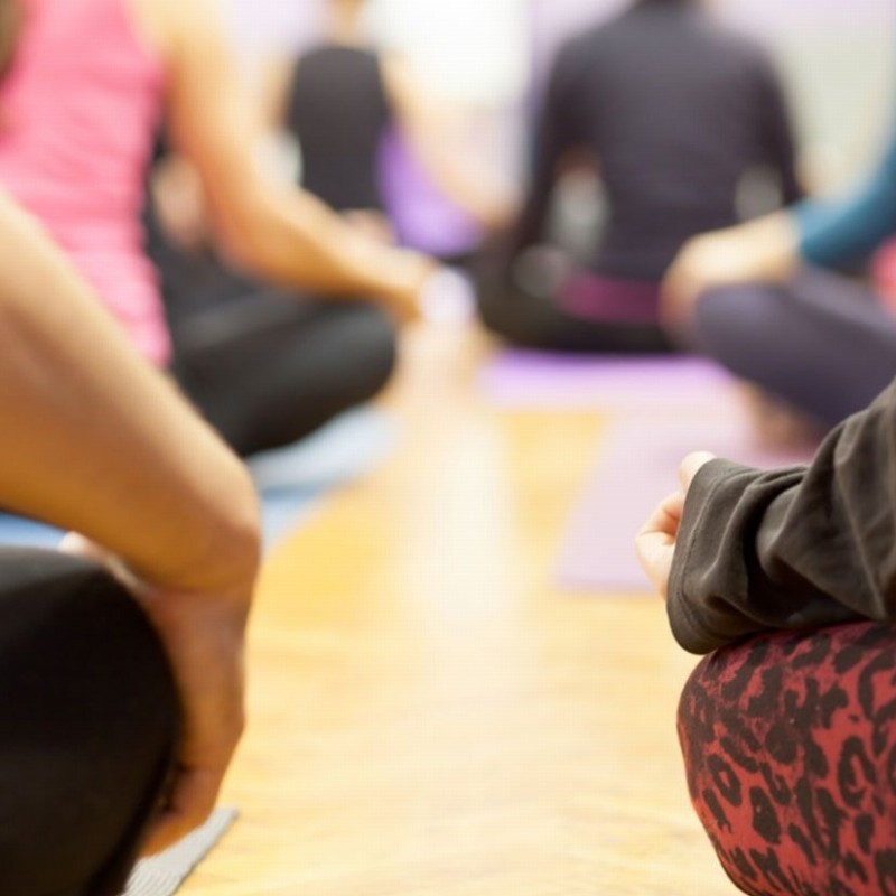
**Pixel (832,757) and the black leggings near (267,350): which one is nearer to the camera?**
Pixel (832,757).

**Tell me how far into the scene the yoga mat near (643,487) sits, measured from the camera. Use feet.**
11 ft.

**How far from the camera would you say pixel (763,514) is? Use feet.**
7 ft.

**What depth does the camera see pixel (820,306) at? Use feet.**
11 ft.

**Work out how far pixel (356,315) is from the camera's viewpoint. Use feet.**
12 ft.

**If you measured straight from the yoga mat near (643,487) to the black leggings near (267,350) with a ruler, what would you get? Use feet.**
2 ft.

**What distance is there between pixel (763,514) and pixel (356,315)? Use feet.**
5 ft.

